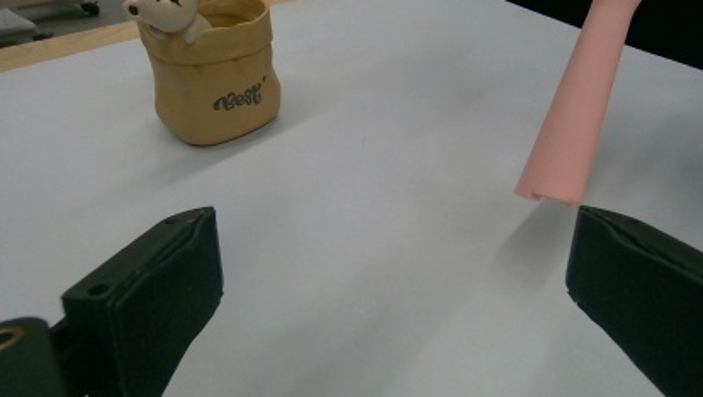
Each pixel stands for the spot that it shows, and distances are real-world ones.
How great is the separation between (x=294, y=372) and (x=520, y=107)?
0.906ft

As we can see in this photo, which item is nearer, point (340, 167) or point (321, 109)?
point (340, 167)

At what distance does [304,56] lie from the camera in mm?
351

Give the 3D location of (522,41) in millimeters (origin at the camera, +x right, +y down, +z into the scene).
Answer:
(190, -175, 405)

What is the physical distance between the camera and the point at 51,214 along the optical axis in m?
0.21

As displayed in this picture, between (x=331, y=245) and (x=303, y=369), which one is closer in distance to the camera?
(x=303, y=369)

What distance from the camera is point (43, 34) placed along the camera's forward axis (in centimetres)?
152.1

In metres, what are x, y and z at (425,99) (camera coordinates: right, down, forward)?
(0.063, -0.085, 0.314)

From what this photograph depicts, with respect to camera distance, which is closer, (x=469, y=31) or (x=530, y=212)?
(x=530, y=212)

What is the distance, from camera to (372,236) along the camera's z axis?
0.21 metres

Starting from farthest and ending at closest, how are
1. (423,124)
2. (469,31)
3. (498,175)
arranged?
(469,31) > (423,124) > (498,175)

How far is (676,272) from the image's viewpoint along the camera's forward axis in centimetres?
6.5

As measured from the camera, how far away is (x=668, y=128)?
305mm

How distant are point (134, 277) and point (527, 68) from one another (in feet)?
1.30

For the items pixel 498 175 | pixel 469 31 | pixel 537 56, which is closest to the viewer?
pixel 498 175

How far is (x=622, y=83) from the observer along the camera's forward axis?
1.151 feet

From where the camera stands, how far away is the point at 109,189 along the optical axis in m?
0.22

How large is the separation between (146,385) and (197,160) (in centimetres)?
20.3

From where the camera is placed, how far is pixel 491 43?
398mm

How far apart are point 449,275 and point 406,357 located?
0.168 feet

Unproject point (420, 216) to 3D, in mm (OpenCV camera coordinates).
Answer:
(42, 11, 224)

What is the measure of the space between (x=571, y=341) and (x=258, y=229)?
0.560 ft

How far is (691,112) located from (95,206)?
1.548 ft
